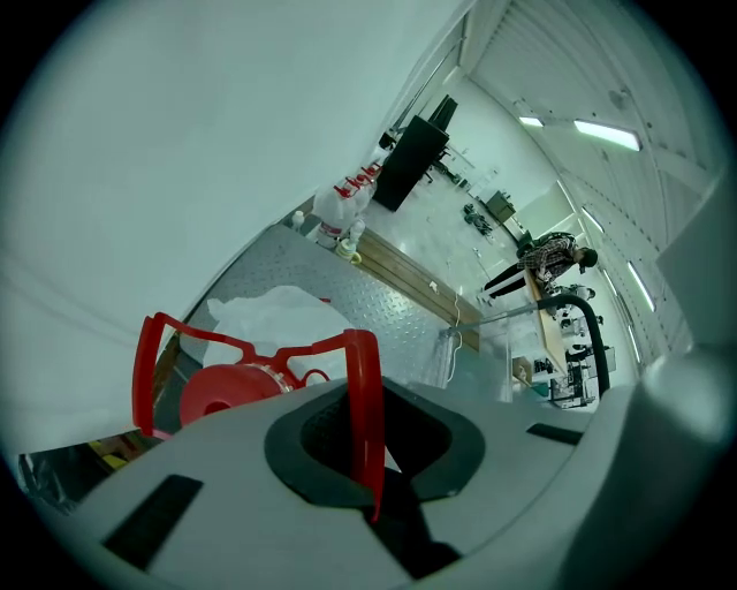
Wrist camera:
From where the picture was taken, the spot at column 367, row 261 is about 1.31 m away.
In camera coordinates, the spot at column 415, row 137 has a depth of 1.30 m.
Looking at the spot at column 426, row 154 and the spot at column 234, row 158, the one further back is the spot at column 426, row 154.
Straight-line distance, the spot at column 415, row 137 to the spot at column 367, row 261: 1.33 m.
Between the spot at column 234, row 158 and the spot at column 426, row 154, the distance is 1.73 m.
The segment joining the spot at column 263, row 267 and the spot at column 491, row 189 has a length of 6.17 m.
